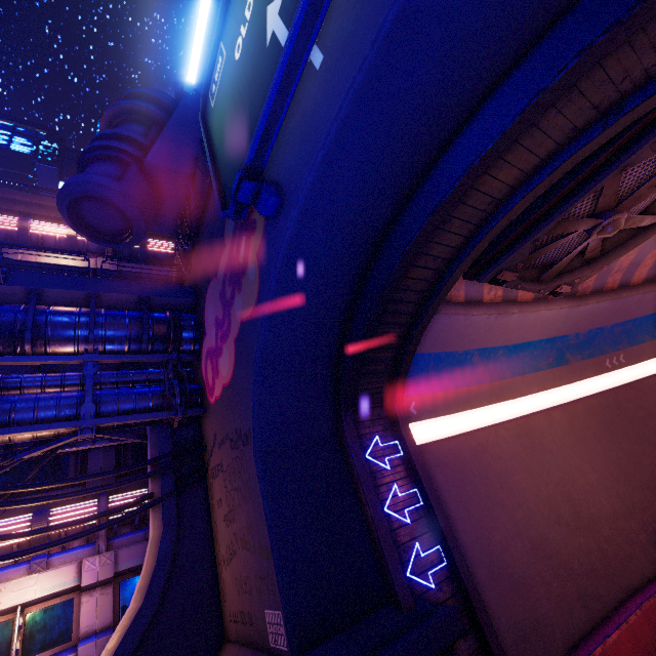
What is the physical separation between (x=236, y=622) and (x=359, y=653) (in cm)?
394

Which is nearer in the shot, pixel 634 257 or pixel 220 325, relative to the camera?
pixel 220 325

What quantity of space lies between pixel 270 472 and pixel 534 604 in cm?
914

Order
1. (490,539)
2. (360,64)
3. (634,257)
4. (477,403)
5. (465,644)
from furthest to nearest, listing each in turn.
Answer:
(634,257)
(477,403)
(490,539)
(465,644)
(360,64)

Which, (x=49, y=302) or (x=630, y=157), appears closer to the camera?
(x=630, y=157)

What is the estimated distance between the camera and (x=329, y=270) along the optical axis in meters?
8.00

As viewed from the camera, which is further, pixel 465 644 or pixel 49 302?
pixel 49 302

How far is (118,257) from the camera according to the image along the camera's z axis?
12.4 meters

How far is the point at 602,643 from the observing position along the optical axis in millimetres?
9312

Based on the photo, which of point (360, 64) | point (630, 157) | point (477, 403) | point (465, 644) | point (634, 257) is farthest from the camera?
point (634, 257)

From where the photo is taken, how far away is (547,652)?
912cm

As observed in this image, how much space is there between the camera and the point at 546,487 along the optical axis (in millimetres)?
12438

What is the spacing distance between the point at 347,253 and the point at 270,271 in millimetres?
1928

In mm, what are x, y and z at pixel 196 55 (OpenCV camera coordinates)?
(-3733, -7714, 9297)

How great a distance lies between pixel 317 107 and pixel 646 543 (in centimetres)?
1833

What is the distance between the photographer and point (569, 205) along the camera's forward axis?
754cm

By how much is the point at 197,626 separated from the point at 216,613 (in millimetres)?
548

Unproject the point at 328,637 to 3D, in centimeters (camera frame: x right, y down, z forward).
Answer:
(1, 620, 658)

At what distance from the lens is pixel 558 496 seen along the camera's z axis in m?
12.4

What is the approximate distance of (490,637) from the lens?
789 centimetres

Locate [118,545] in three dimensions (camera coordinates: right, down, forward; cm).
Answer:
(-748, 778, 1171)

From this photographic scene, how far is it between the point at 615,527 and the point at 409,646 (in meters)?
11.0

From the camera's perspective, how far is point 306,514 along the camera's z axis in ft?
25.3
